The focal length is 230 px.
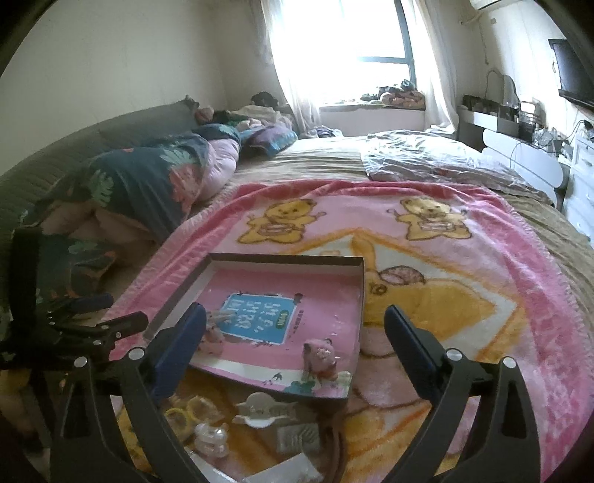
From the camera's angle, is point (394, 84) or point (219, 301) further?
point (394, 84)

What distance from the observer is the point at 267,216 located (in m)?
0.602

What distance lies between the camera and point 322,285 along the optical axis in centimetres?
36.2

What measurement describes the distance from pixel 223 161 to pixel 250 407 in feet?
2.936

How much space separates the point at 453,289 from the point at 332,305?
0.662 feet

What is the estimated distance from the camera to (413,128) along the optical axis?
2222 millimetres

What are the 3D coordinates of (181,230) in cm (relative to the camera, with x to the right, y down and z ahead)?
(-30.4, -3.6, 56.1)

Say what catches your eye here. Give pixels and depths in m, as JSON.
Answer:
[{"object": "white cloud-shaped clip", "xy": [260, 409], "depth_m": 0.184}, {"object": "box", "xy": [282, 262], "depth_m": 0.399}, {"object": "small card", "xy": [299, 438], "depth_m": 0.159}, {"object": "fuzzy clip", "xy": [321, 359], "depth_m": 0.229}]

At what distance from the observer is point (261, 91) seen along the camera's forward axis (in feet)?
7.593

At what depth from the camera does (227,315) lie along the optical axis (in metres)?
0.325

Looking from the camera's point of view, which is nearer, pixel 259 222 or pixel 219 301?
pixel 219 301

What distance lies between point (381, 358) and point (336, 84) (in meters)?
3.033

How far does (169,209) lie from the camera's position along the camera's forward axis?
54.2cm

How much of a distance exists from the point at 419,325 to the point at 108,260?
0.680m

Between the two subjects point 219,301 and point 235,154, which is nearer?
point 219,301

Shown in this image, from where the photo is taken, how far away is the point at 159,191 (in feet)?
1.676

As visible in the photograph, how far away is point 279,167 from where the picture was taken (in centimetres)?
104.5

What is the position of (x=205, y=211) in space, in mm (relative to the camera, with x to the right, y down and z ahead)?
(-270, -98, 653)
